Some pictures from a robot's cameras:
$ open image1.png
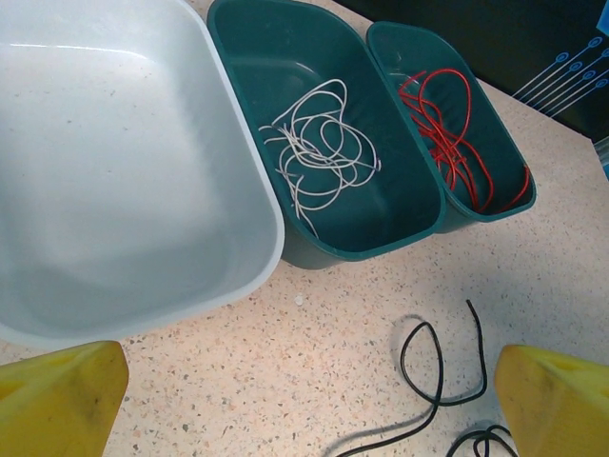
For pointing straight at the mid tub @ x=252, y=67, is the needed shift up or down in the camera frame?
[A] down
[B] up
B
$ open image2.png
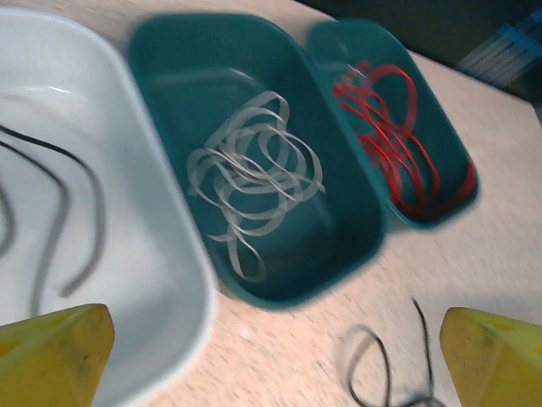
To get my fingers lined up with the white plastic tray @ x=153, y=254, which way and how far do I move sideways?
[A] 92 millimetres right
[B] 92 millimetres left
B
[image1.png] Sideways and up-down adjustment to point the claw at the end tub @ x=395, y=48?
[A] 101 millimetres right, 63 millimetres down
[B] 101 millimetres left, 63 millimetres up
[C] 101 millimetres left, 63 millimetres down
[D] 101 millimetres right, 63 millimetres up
D
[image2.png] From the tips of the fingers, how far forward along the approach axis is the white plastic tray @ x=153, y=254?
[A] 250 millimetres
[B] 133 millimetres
B
